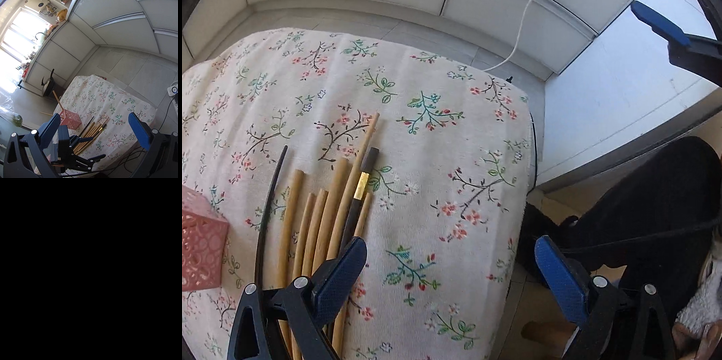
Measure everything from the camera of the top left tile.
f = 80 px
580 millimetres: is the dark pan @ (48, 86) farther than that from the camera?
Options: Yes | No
Yes
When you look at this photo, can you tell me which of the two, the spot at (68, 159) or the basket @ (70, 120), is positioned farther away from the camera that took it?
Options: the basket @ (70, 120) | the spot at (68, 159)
the basket @ (70, 120)
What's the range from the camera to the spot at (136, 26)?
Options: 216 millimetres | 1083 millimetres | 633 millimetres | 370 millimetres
370 millimetres
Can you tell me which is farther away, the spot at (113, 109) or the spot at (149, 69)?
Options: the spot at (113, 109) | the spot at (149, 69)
the spot at (149, 69)
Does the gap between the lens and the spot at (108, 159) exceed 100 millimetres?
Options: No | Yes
Yes
